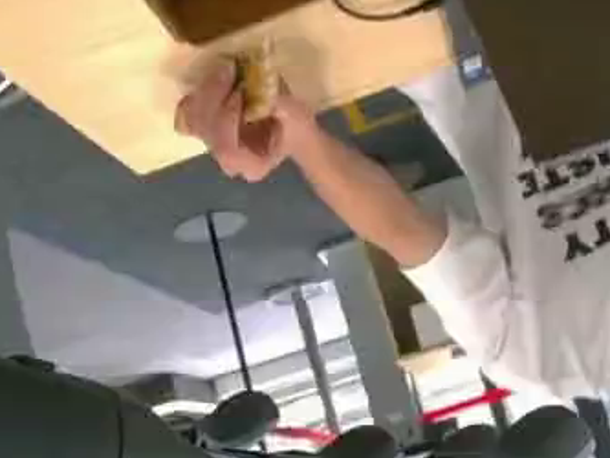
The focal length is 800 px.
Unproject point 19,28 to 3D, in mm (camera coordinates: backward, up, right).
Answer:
(-546, 134, -191)

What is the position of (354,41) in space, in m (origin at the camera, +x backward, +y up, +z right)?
(-0.671, 0.158, 0.043)

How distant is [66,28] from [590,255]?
61.9 centimetres

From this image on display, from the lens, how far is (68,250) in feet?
9.683

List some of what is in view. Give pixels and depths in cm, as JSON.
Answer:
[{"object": "small tan card", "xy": [257, 81], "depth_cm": 63.1}]

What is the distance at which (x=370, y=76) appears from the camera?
0.732 metres

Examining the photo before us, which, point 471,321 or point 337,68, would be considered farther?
point 471,321

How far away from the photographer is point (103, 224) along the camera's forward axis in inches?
110.16

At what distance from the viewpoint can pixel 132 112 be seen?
0.680m

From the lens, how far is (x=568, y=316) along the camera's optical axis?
35.48 inches

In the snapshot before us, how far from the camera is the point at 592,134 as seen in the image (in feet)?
1.199

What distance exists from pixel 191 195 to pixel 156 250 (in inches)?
19.25

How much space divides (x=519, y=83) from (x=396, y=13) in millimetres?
262

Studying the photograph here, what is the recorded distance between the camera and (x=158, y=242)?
10.162 feet

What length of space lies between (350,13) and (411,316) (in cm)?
215.1

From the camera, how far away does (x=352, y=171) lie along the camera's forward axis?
0.787m
